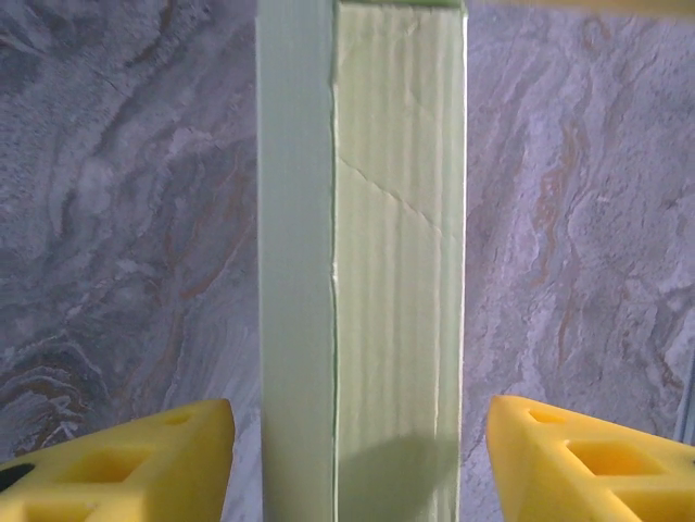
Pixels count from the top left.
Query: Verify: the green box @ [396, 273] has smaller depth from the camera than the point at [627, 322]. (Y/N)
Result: Y
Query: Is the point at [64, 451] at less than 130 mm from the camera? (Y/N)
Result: Y
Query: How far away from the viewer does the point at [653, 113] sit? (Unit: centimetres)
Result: approx. 19.7 cm
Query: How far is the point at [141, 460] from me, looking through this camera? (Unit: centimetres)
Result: approx. 7.0 cm
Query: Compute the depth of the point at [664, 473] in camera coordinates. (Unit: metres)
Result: approx. 0.060 m
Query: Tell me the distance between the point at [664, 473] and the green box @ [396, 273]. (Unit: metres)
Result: approx. 0.054 m
